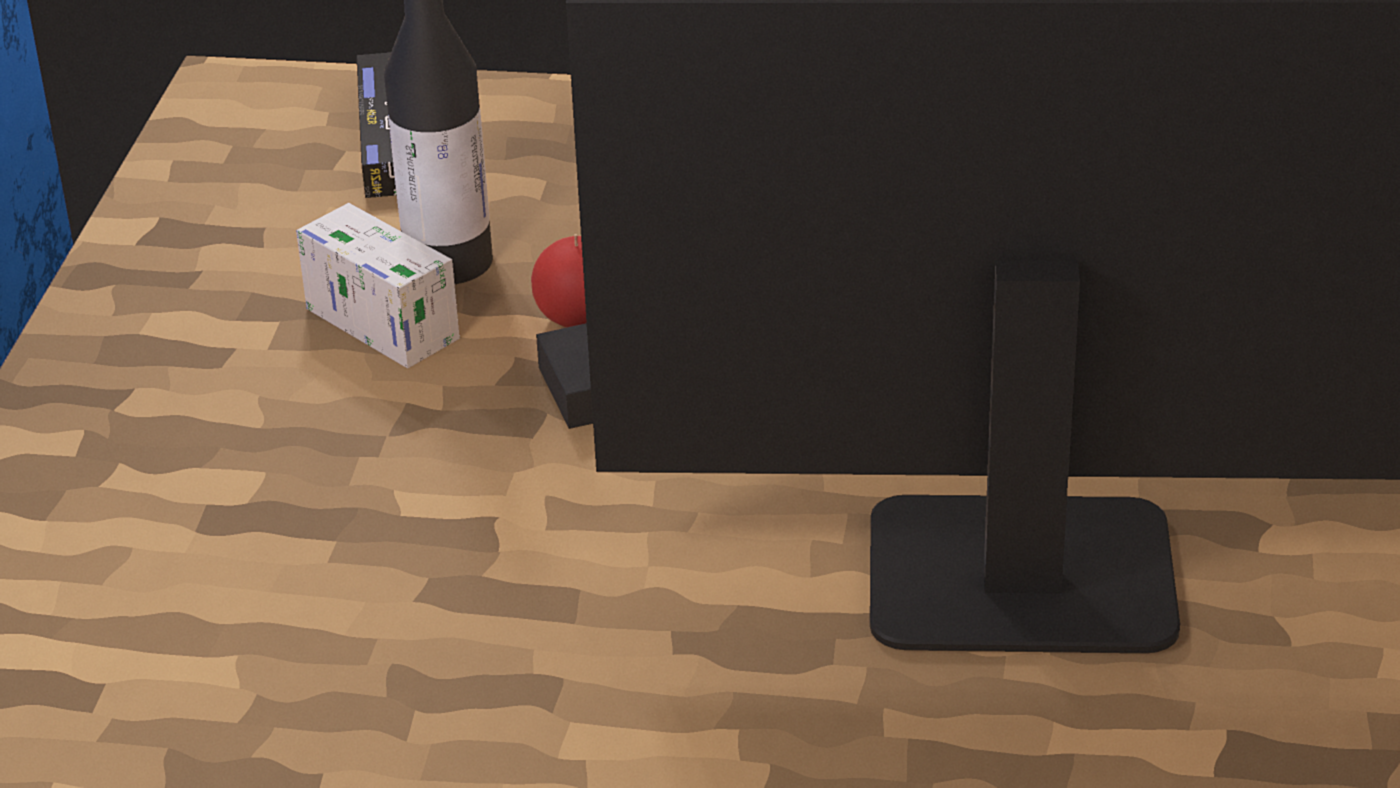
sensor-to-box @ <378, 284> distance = 229 centimeters
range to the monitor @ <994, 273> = 192 centimeters
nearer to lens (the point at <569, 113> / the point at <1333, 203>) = the point at <1333, 203>
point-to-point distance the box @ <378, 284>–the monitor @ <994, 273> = 59 centimeters
